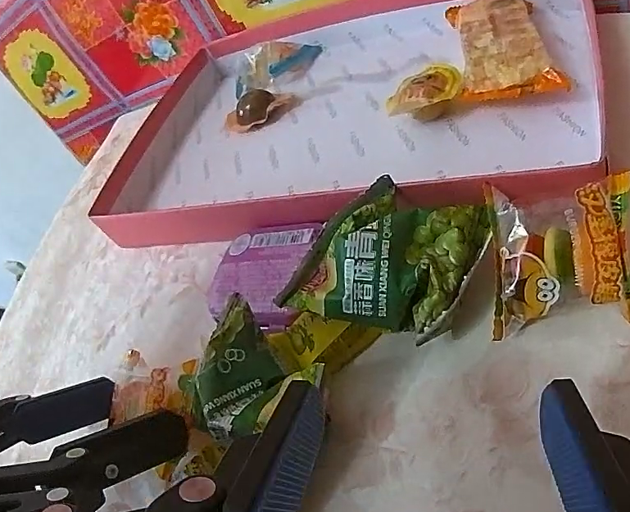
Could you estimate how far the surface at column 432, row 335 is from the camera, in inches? 6.3
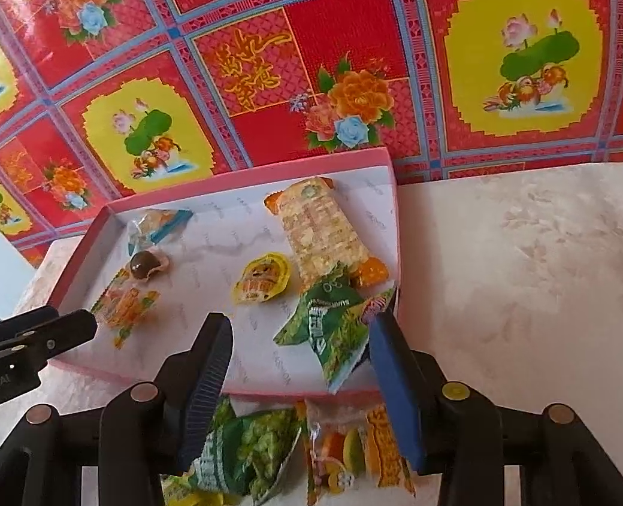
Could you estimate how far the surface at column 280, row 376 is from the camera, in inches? 7.8
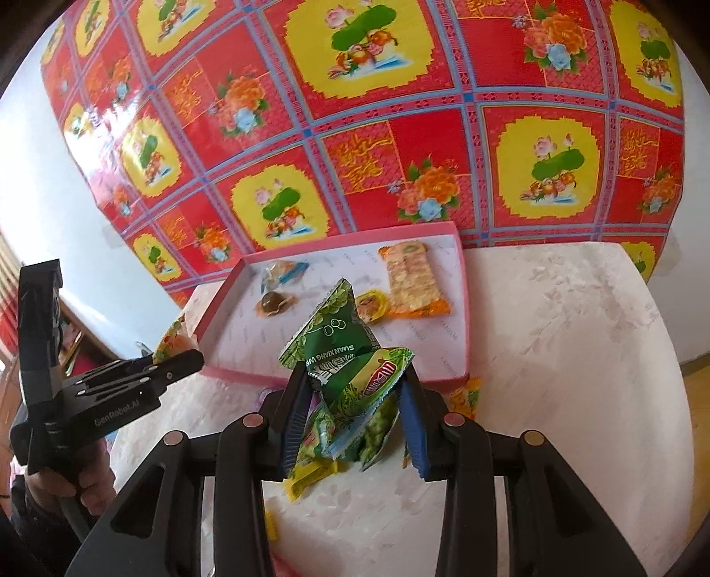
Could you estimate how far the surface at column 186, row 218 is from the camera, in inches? 12.6
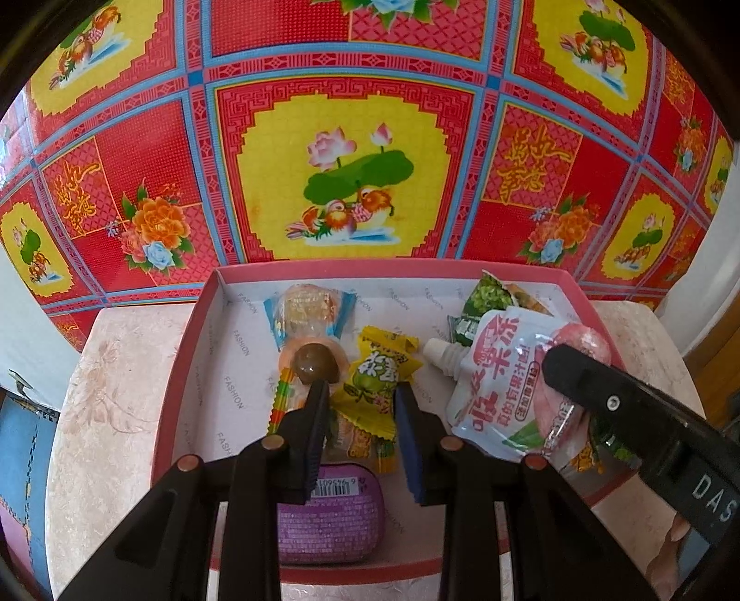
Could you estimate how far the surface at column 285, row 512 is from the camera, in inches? 3.6
